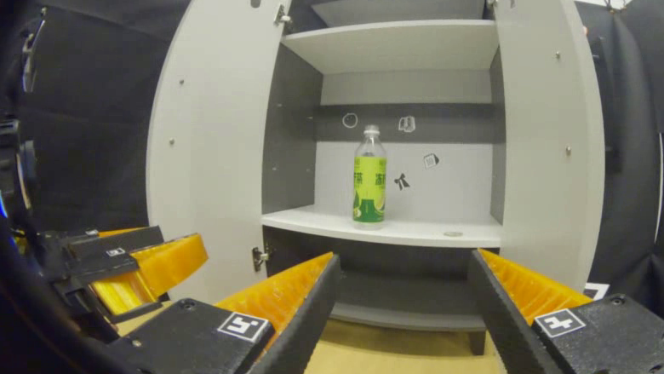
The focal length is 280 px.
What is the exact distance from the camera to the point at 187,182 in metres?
0.369

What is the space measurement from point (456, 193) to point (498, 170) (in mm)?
160

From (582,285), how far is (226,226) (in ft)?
1.628

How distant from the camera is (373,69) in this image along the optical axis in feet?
2.248

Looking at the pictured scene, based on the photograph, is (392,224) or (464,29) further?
(392,224)

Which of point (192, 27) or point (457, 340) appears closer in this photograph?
point (192, 27)

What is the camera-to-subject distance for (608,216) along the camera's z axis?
603 millimetres

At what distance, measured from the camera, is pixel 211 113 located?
39.4 centimetres

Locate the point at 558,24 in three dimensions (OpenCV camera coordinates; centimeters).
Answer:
(18.2, -15.1, 12.7)

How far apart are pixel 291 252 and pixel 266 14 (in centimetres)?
62.2

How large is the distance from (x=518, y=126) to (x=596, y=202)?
0.705 feet

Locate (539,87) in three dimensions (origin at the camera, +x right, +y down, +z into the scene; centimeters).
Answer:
(21.0, -11.3, 20.2)

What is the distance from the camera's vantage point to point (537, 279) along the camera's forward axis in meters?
0.091

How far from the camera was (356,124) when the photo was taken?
2.442ft

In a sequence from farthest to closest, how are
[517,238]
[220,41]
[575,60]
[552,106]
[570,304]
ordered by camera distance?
[220,41], [517,238], [552,106], [575,60], [570,304]

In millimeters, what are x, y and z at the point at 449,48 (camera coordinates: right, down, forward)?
(250, -348, 486)

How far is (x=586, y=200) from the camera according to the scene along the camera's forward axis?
124 millimetres

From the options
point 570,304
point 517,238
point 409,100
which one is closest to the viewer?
point 570,304

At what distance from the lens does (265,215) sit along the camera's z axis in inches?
23.18

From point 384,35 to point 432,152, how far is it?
1.168 ft

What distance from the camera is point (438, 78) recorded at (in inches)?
24.87

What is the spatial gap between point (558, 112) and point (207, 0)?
0.494 meters
